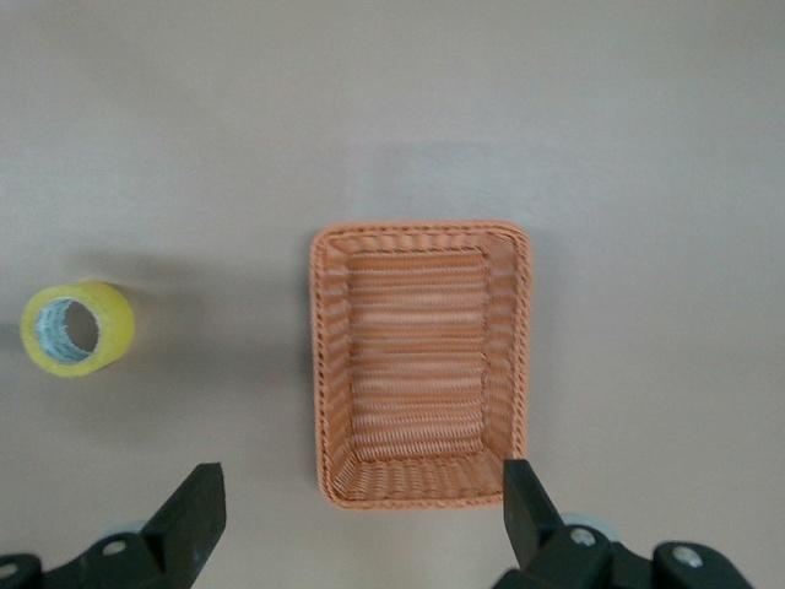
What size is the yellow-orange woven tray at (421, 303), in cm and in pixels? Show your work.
Real size ≈ 34.1 cm
Opposite edges: (420, 222), (424, 506)
Apparent size = √((424 − 420)² + (506 − 222)²) = 284 px
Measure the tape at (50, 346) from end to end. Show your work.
Real size ≈ 10.8 cm
Opposite edges: (71, 283), (84, 375)
Apparent size = √((84 − 71)² + (375 − 283)²) = 93 px
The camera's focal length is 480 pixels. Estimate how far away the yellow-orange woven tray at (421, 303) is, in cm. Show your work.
Depth = focal length × real size ÷ apparent size = 480 × 34.1 ÷ 284 = 57.6 cm
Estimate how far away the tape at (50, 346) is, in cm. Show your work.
Depth = focal length × real size ÷ apparent size = 480 × 10.8 ÷ 93 = 55.7 cm
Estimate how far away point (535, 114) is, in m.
0.558
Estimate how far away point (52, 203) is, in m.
0.576
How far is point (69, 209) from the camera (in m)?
0.577
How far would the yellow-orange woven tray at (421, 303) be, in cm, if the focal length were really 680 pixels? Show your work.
Depth = focal length × real size ÷ apparent size = 680 × 34.1 ÷ 284 = 81.6 cm
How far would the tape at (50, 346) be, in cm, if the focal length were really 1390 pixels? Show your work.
Depth = focal length × real size ÷ apparent size = 1390 × 10.8 ÷ 93 = 161.4 cm
